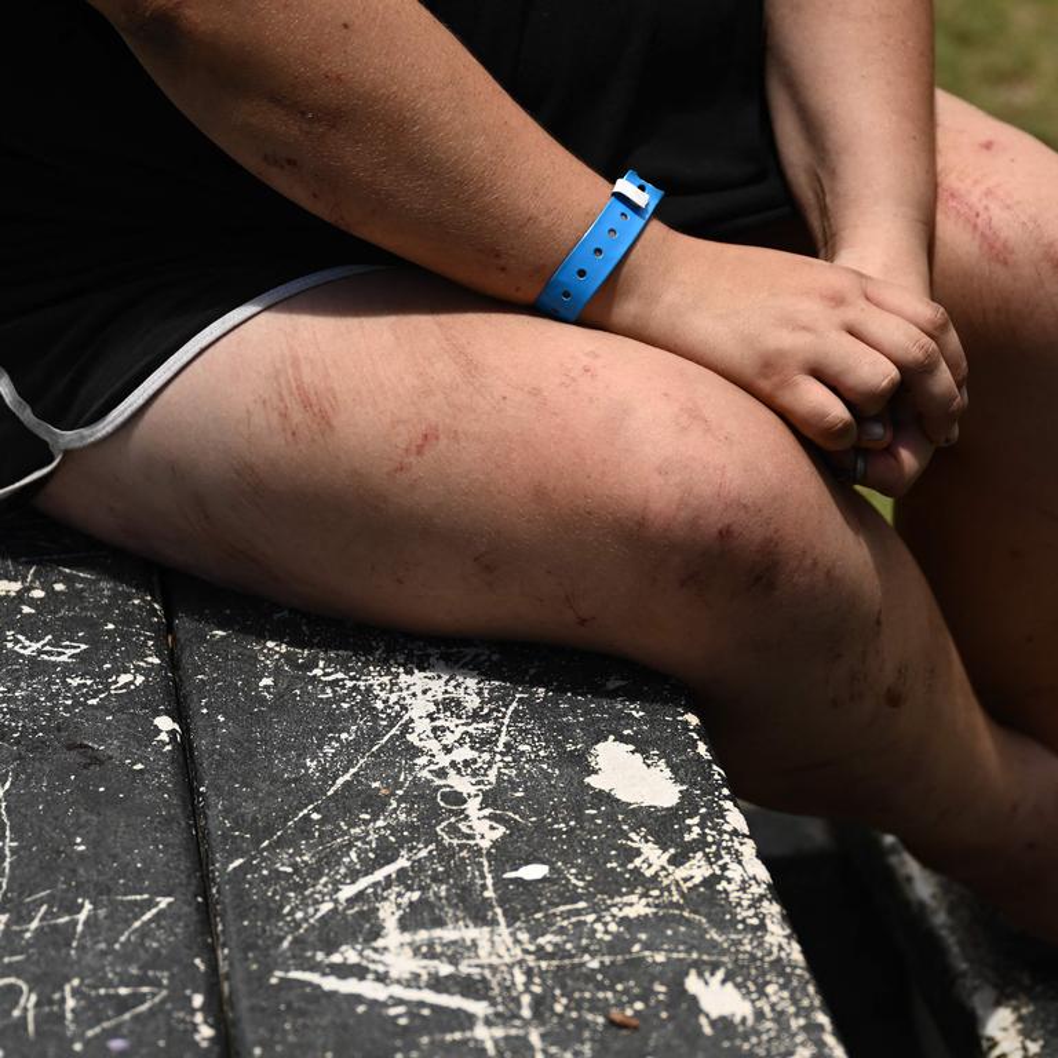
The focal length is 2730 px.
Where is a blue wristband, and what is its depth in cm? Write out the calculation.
Pixel: (599, 248)
Opposite edges: (550, 314), (648, 183)
Apparent size = sqrt((648 - 550)^2 + (314 - 183)^2) = 164 px
Real size: about 8.0 cm
Depth = focal length * real size / apparent size = 2730 * 8.0 / 164 = 133.2 cm
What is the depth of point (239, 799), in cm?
123.4
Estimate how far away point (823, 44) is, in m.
1.462
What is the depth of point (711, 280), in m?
1.360
